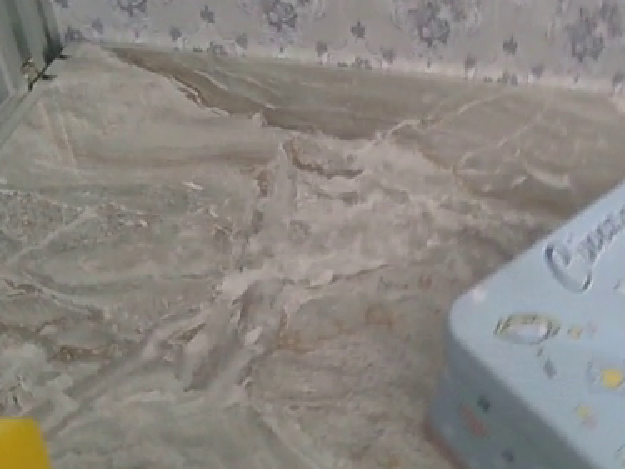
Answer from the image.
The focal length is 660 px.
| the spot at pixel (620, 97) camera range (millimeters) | 456 |
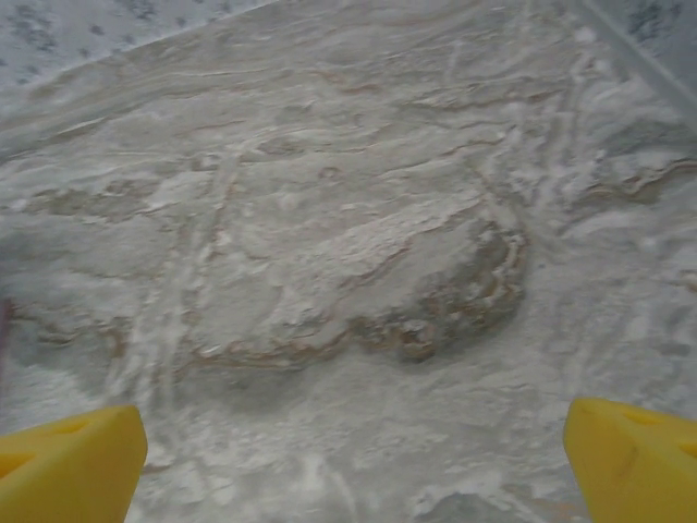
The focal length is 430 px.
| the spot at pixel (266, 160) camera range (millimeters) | 325 |
